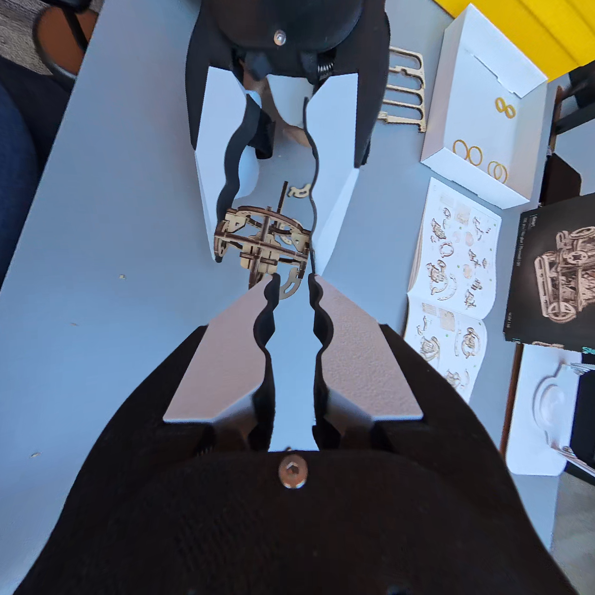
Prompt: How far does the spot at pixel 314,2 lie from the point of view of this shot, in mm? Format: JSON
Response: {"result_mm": 110}

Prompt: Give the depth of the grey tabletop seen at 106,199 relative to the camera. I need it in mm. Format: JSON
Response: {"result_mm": 193}

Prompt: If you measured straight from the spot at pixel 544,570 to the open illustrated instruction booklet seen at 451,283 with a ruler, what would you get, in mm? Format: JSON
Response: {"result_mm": 320}

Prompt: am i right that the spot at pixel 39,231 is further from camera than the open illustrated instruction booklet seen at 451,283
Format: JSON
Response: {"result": false}

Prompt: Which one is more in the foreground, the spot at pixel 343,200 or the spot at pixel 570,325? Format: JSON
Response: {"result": "spot at pixel 343,200"}

